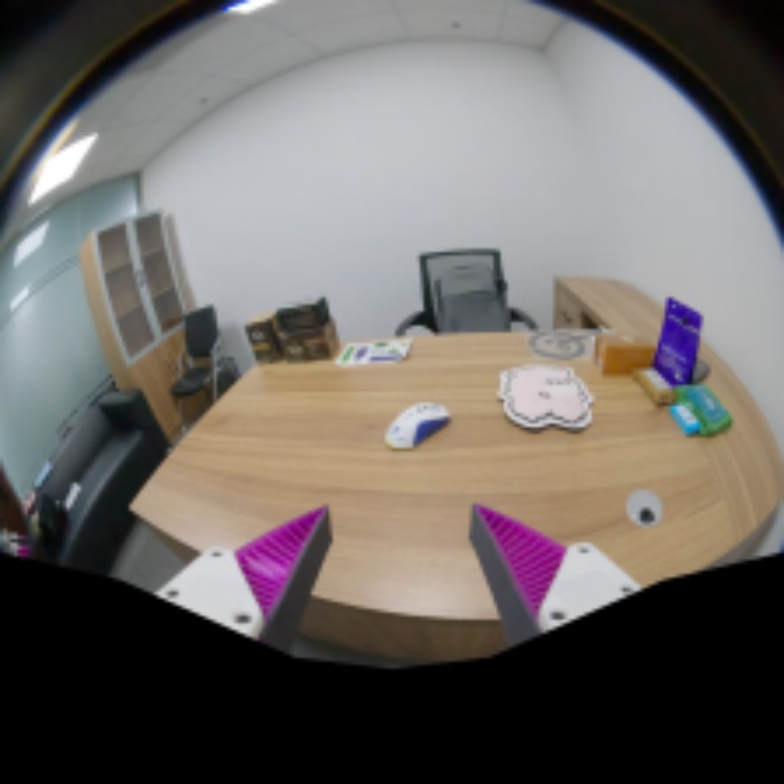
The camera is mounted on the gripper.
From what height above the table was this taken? 14.1 inches.
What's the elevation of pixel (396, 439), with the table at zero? 0.6 inches.
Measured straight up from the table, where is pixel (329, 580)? 0.0 inches.
